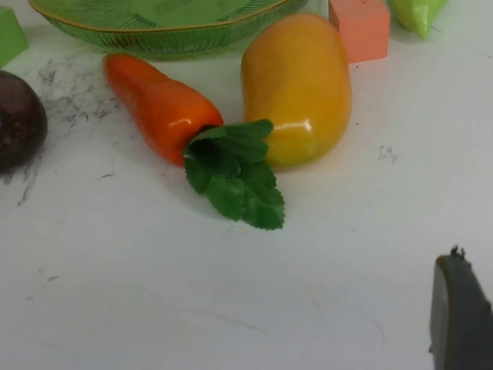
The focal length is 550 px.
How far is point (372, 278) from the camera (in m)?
0.258
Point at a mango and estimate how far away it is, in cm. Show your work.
Pixel: (295, 73)
Opposite edges: (243, 97), (350, 83)
Size in pixels = √((350 - 243)² + (97 - 83)²) = 108 px
Physical size ≈ 6.1 cm
Depth = focal length × physical size / size in pixels = 550 × 6.1 / 108 = 31.1 cm
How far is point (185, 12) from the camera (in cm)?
45.6
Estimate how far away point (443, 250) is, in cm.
26.7
